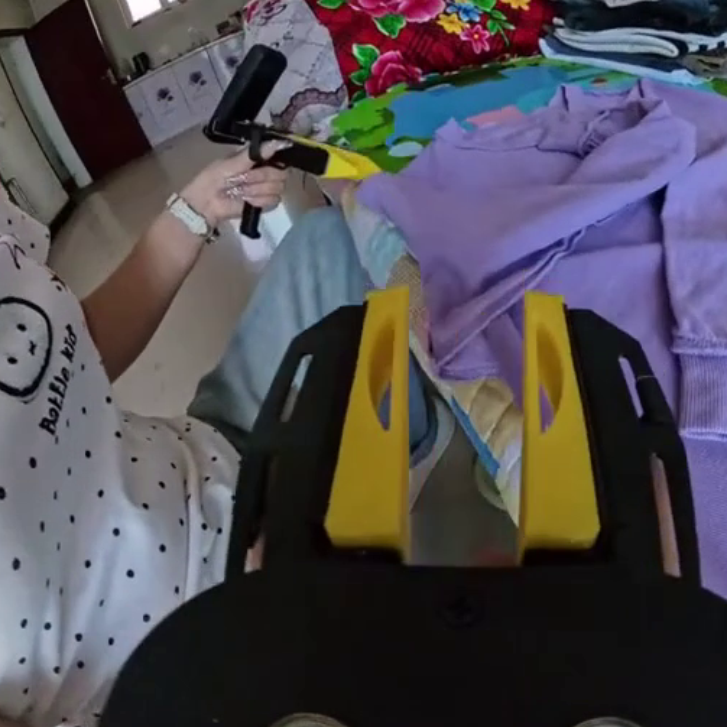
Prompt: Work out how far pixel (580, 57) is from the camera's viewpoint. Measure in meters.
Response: About 0.626 m from the camera.

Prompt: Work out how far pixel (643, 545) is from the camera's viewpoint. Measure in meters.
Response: About 0.053 m from the camera.

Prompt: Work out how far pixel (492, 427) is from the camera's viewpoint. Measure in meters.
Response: About 0.250 m from the camera.

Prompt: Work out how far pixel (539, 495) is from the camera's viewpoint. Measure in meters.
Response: About 0.065 m from the camera.

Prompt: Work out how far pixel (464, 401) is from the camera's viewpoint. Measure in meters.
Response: About 0.275 m from the camera.

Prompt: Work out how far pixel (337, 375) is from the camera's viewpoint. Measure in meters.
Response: About 0.091 m from the camera.

